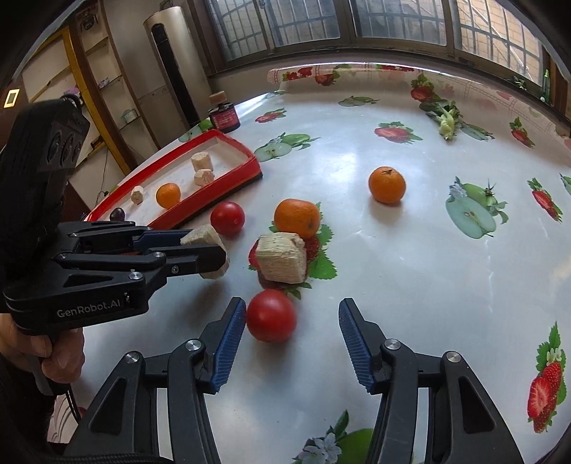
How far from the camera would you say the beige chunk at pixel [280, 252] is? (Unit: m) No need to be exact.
about 0.14 m
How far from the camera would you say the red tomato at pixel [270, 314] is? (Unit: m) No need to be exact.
about 0.12 m
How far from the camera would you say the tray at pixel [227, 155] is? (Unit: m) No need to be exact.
about 0.32 m
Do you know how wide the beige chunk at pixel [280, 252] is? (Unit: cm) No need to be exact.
about 3 cm
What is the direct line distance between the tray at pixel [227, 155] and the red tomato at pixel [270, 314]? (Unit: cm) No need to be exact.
about 28 cm
